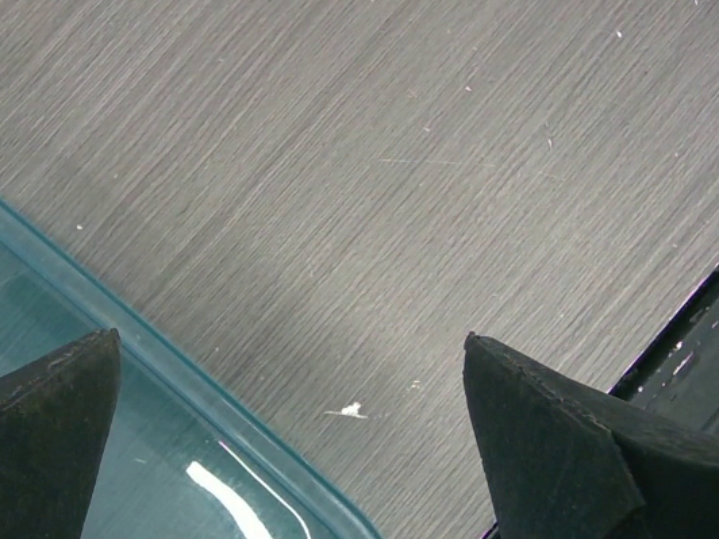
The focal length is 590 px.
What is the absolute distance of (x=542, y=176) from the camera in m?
0.346

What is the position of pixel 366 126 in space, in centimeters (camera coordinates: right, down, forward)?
(0.4, -8.3, 34.1)

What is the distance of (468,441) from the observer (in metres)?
0.329

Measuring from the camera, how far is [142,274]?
1.062 feet

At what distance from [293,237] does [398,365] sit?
93 millimetres

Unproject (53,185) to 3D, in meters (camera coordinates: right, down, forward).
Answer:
(-0.179, -0.049, 0.324)

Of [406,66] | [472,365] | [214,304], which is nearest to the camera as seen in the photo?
[472,365]

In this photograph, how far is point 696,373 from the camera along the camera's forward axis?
341 millimetres

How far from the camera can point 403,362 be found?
0.330 meters

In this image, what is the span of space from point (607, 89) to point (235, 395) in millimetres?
277

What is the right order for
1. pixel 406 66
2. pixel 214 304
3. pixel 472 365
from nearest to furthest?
pixel 472 365 < pixel 214 304 < pixel 406 66

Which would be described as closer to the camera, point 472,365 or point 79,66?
point 472,365

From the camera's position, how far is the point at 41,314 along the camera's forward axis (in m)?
0.317

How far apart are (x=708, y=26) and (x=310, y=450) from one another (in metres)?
0.337

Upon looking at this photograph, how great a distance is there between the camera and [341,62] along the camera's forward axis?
1.128 ft

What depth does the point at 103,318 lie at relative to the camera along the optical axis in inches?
9.78

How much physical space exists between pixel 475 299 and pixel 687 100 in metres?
0.170

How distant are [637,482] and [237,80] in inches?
12.38

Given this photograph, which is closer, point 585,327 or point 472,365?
point 472,365

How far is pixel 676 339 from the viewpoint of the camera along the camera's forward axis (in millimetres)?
343

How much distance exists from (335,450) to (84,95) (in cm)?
25.3

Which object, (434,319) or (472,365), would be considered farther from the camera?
(434,319)

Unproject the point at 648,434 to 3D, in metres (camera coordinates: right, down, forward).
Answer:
(0.040, 0.023, 0.086)
